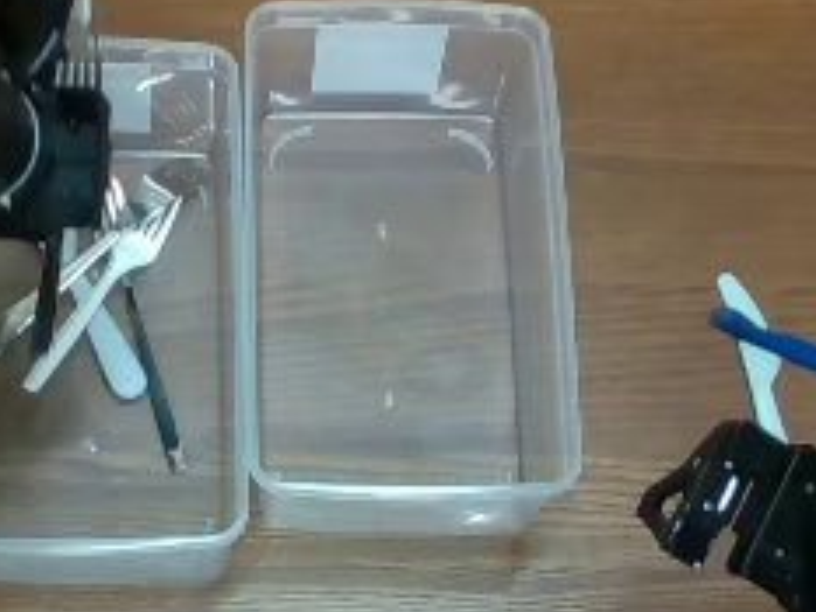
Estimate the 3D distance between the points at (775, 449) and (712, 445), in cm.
2.7
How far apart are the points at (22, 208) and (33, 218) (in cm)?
0.7
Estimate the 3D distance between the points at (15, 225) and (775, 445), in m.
0.364
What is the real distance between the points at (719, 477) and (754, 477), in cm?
1.9
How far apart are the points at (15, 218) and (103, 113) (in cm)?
6.3
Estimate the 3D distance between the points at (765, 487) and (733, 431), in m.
0.028
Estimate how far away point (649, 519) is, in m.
0.754
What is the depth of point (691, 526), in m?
0.704
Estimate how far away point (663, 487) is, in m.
0.757
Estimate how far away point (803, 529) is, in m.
0.693
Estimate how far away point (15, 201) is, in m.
0.733
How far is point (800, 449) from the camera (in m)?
0.691
